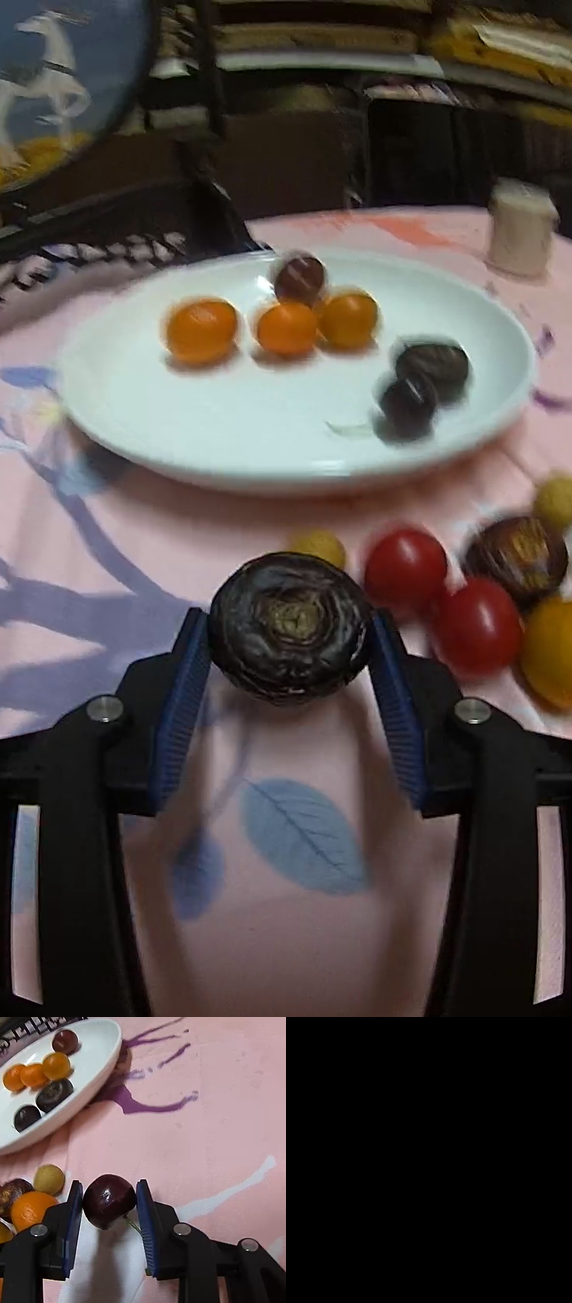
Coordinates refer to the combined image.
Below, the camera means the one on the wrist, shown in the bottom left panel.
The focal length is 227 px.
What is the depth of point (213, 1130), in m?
0.150
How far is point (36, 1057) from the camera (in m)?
0.365
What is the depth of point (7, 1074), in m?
0.307
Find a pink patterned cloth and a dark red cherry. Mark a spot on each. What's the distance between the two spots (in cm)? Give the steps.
Pink patterned cloth: at (261, 1109), depth ≈ 14.0 cm
Dark red cherry: at (109, 1200), depth ≈ 11.4 cm
Difference in the image plane ≈ 12.3 cm
Depth difference = 14.0 - 11.4 = 2.6 cm
Total distance = sqrt(difference in the image plane^2 + depth difference^2) = sqrt(12.3^2 + 2.6^2) = 12.6 cm
